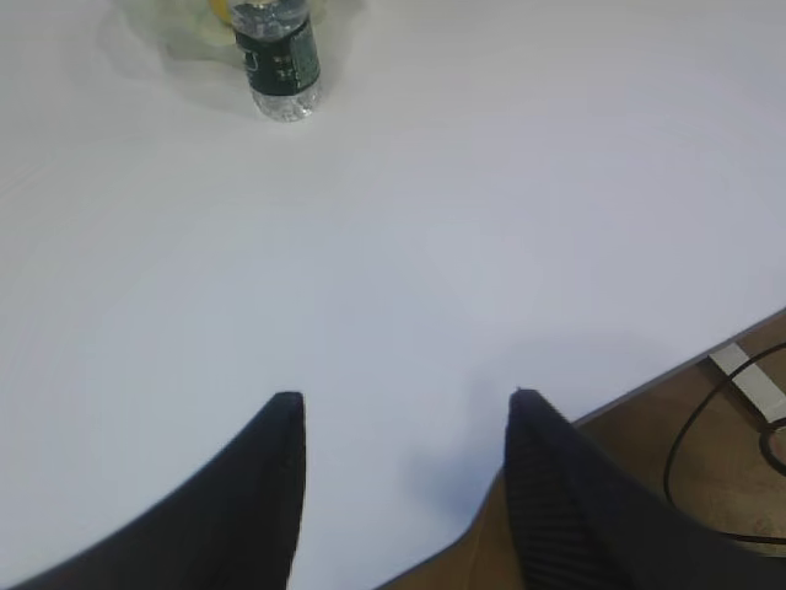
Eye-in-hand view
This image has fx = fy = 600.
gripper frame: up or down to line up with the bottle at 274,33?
Up
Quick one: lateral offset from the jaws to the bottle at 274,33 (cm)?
Left 9.2 cm
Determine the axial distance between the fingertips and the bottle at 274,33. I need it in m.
About 0.377 m
